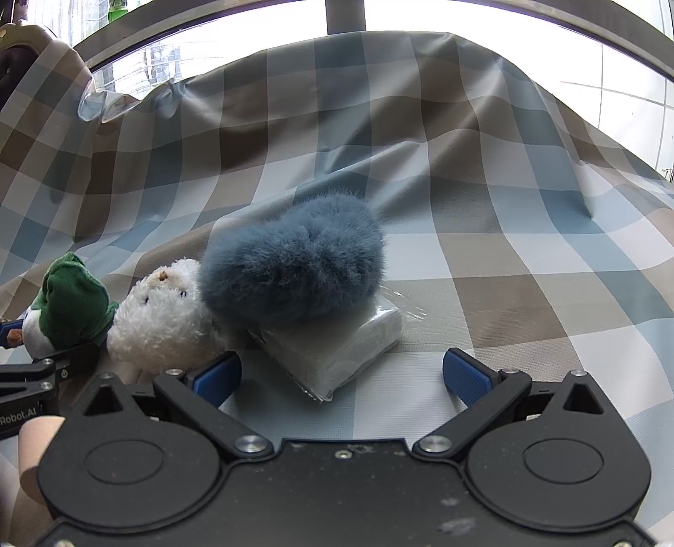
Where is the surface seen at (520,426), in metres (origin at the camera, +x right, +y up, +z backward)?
(0.042, -0.035, -0.061)

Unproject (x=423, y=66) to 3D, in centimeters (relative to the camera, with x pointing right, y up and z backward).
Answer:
(9.4, 25.1, -30.3)

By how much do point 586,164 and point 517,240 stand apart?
215 mm

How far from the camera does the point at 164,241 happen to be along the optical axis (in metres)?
0.284

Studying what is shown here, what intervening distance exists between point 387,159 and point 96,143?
16.28 inches

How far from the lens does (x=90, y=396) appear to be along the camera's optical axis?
65 millimetres

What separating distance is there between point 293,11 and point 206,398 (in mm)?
717

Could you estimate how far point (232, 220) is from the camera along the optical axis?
0.240 m

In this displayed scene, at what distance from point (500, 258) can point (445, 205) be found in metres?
0.079

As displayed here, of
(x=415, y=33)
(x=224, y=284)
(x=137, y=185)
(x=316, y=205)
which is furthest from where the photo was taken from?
(x=137, y=185)

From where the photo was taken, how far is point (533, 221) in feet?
0.829

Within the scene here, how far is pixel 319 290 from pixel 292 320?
19 mm

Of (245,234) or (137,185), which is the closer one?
(245,234)

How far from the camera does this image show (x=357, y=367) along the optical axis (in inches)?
5.42

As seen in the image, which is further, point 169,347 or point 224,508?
point 169,347

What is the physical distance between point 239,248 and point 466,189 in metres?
0.229

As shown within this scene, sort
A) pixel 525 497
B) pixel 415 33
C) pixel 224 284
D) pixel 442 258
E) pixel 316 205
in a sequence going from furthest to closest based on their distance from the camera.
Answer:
pixel 415 33 > pixel 442 258 > pixel 316 205 > pixel 224 284 > pixel 525 497

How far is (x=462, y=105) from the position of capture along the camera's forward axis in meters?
0.301

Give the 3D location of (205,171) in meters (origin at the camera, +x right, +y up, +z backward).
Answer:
(-0.171, 0.132, -0.347)

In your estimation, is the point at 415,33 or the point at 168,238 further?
the point at 415,33

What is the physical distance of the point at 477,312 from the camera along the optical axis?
17.2 centimetres

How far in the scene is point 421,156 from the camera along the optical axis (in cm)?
28.6

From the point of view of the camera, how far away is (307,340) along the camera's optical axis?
0.428ft
